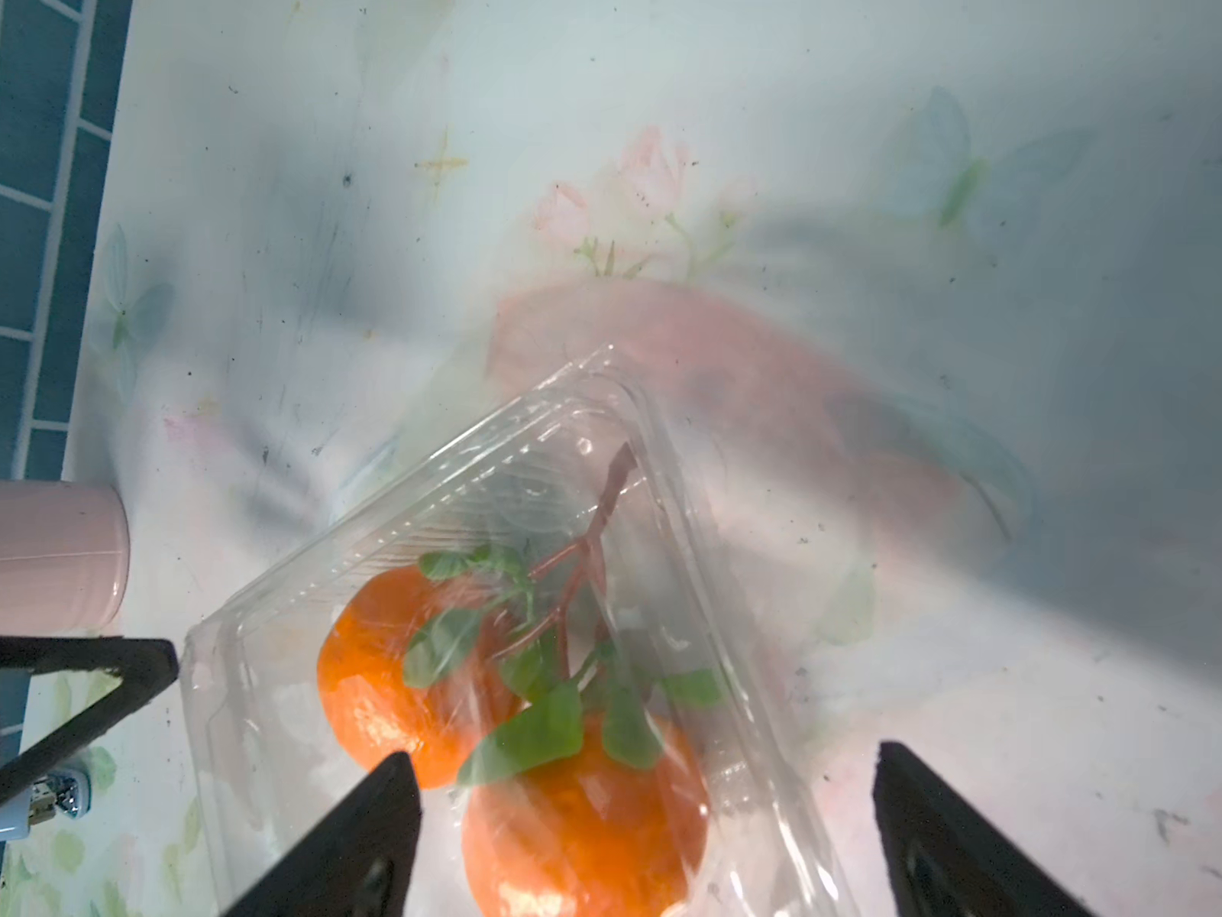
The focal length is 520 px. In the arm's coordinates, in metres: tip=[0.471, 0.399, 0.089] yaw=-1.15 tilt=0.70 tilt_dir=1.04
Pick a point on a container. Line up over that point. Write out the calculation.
Container: pixel (628, 772)
Spot straight below the gripper: (738, 672)
Gap right in the image ≈ -0.015 m
Gap up in the image ≈ -0.015 m
Image right, in the arm's axes = (cos(yaw), sin(yaw)) = (cos(-1.15), sin(-1.15)) = (0.408, -0.913)
Image up, in the arm's axes = (-sin(yaw), cos(yaw)) = (0.913, 0.408)
Move = gap right × image right + gap up × image up = -0.015 × (0.408, -0.913) + (-0.015) × (0.913, 0.408) = (-0.020, 0.008) m
Goal = tip + move = (0.471, 0.399) + (-0.020, 0.008) = (0.451, 0.407) m
Length of the move = √((-0.020)² + 0.008²) = 0.022 m
Already lined up (within 0.02 m)? 0.022 ≥ 0.02, so no
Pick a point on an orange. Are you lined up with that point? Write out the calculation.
Orange: pixel (383, 717)
Spot straight below the gripper: (738, 672)
Gap right in the image ≈ -0.084 m
Gap up in the image ≈ -0.009 m
Image right, in the arm's axes = (cos(yaw), sin(yaw)) = (cos(-1.15), sin(-1.15)) = (0.408, -0.913)
Image up, in the arm's axes = (-sin(yaw), cos(yaw)) = (0.913, 0.408)
Move = gap right × image right + gap up × image up = -0.084 × (0.408, -0.913) + (-0.009) × (0.913, 0.408) = (-0.042, 0.073) m
Goal = tip + move = (0.471, 0.399) + (-0.042, 0.073) = (0.429, 0.472) m
Length of the move = √((-0.042)² + 0.073²) = 0.084 m
Lined up (within 0.02 m)? 0.084 ≥ 0.02, so no
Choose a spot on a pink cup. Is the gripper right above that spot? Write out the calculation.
Pink cup: pixel (53, 571)
Spot straight below the gripper: (738, 672)
Gap right in the image ≈ -0.398 m
Gap up in the image ≈ 0.014 m
Image right, in the arm's axes = (cos(yaw), sin(yaw)) = (cos(-1.15), sin(-1.15)) = (0.408, -0.913)
Image up, in the arm's axes = (-sin(yaw), cos(yaw)) = (0.913, 0.408)
Move = gap right × image right + gap up × image up = -0.398 × (0.408, -0.913) + 0.014 × (0.913, 0.408) = (-0.150, 0.369) m
Goal = tip + move = (0.471, 0.399) + (-0.150, 0.369) = (0.321, 0.768) m
Length of the move = √((-0.150)² + 0.369²) = 0.398 m
Lined up (within 0.02 m)? 0.398 ≥ 0.02, so no
